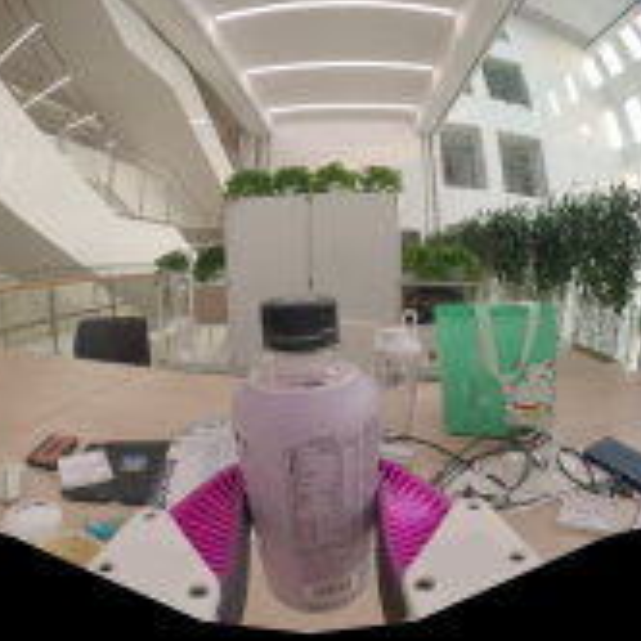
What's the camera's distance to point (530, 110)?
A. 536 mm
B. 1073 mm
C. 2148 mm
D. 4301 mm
D

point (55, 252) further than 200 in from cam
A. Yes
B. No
B

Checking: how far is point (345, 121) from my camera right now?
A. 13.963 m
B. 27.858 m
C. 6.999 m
C

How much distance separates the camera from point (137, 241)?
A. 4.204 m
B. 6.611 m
A

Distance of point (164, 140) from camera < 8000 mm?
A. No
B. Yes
B

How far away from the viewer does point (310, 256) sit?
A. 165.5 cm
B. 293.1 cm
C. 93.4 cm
B

